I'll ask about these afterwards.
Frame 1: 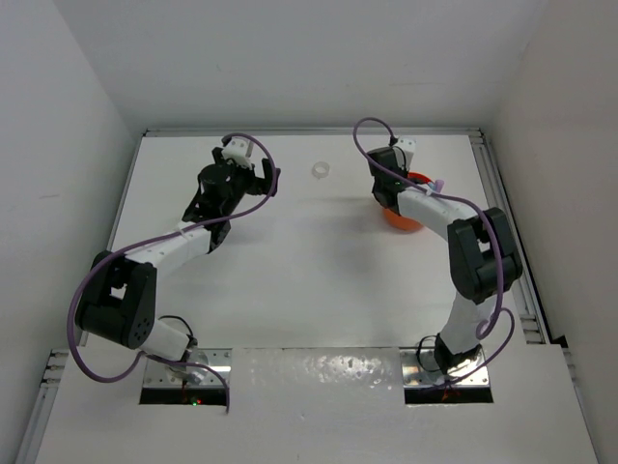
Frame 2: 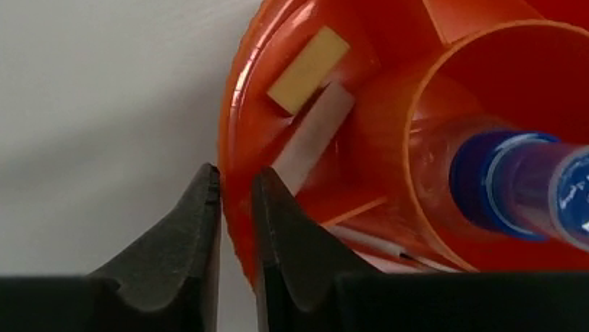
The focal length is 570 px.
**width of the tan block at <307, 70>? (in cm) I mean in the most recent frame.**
1.4 centimetres

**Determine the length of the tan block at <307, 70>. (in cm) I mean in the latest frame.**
3.1 centimetres

